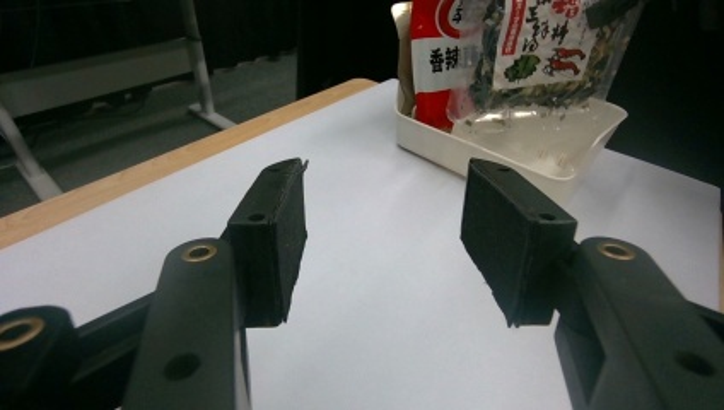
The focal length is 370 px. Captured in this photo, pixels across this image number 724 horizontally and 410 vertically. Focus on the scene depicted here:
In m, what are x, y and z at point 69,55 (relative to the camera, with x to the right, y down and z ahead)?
(-1.269, -0.649, 1.592)

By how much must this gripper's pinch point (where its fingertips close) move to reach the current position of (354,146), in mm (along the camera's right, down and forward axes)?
(-15, -74, 382)

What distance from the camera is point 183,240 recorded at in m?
0.33

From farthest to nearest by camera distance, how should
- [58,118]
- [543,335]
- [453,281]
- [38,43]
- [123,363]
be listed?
[58,118]
[38,43]
[453,281]
[543,335]
[123,363]

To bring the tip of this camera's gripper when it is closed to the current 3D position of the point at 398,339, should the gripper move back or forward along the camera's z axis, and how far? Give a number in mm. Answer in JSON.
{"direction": "forward", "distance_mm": 164}

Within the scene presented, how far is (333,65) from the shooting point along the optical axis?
5.086ft

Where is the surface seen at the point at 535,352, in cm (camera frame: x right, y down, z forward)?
(12.7, 10.8, 27.1)

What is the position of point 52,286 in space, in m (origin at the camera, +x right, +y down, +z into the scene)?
(-0.240, 0.062, 0.285)

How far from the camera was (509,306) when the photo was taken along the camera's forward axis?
85 millimetres

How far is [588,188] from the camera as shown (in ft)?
1.47

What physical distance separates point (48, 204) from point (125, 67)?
56.93 inches

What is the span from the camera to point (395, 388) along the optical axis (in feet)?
0.79

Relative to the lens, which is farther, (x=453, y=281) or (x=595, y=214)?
(x=595, y=214)

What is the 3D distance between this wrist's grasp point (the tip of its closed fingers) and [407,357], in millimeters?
190

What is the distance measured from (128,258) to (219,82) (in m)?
2.25

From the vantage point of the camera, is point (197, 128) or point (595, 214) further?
point (197, 128)

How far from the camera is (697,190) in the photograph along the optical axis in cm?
46.6

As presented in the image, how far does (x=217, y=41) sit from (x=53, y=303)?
241.2cm

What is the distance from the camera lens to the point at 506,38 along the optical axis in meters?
0.35

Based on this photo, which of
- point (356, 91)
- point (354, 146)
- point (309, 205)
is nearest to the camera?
point (309, 205)

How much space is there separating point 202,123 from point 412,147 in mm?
1687

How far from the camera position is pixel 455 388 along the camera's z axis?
245 mm

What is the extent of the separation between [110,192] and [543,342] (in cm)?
44.6

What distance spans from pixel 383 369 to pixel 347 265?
9.7 cm

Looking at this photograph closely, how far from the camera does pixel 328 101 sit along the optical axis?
24.87 inches

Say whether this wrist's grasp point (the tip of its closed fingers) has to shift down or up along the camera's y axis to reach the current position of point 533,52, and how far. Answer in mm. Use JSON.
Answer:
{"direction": "up", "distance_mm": 147}

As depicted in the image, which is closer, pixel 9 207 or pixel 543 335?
pixel 543 335
